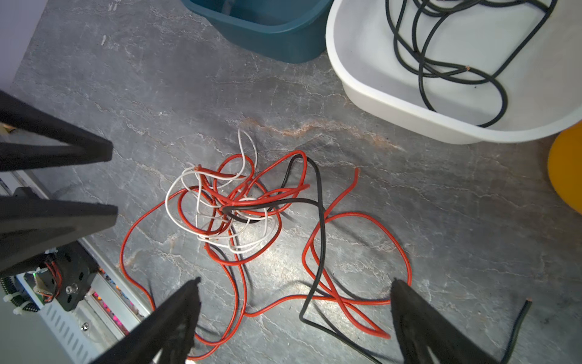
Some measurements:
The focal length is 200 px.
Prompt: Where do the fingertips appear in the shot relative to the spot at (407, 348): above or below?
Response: Above

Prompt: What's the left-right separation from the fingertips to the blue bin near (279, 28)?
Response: Left 0.009 metres

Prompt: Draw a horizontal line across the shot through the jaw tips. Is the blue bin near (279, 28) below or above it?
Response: Above

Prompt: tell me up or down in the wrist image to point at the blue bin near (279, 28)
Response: Up

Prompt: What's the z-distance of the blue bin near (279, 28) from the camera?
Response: 0.156 metres

